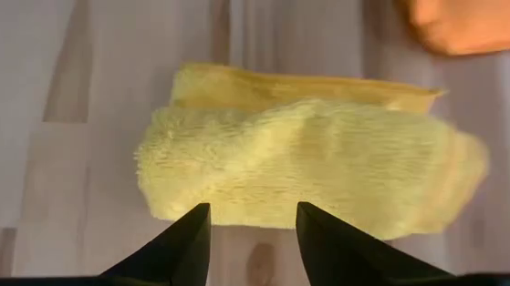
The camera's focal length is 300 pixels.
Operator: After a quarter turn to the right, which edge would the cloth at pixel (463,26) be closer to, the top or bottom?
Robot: bottom
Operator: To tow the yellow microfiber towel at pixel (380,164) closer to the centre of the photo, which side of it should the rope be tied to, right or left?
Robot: left
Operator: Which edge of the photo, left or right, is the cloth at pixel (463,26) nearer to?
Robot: right
